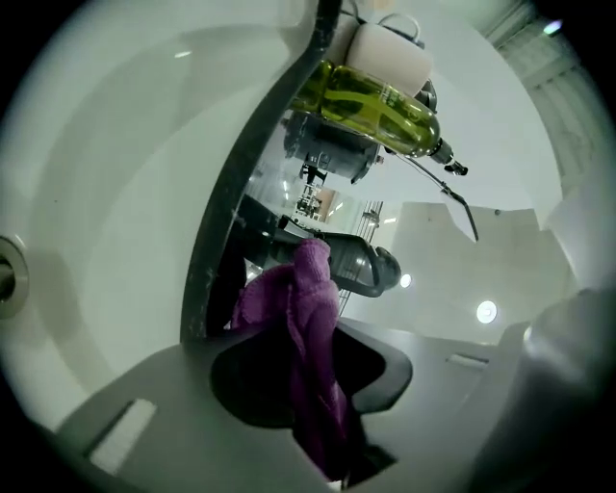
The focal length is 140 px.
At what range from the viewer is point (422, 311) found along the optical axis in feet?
11.754

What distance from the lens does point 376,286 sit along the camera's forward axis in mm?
603

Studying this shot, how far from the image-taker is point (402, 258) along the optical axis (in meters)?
5.035

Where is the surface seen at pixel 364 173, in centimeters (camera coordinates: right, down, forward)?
(67.4, -85.7, 154.5)

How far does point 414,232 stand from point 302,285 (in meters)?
6.260

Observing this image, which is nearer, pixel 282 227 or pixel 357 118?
pixel 357 118

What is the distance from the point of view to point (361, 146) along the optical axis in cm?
126.9

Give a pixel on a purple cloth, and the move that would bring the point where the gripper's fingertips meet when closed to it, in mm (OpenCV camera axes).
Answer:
[300,299], offset (-12, -21, -24)

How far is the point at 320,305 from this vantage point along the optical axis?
0.276 ft

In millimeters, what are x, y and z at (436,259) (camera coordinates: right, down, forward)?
(4119, 411, 3732)

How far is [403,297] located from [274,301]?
19.148 ft

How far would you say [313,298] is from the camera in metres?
0.085

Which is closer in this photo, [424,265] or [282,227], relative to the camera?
[282,227]

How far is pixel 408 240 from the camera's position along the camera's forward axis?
4.971 metres

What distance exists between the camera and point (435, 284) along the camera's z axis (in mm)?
3496

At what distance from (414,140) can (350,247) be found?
0.701 metres

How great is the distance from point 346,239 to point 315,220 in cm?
450.4

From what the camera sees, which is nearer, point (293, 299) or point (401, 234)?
point (293, 299)
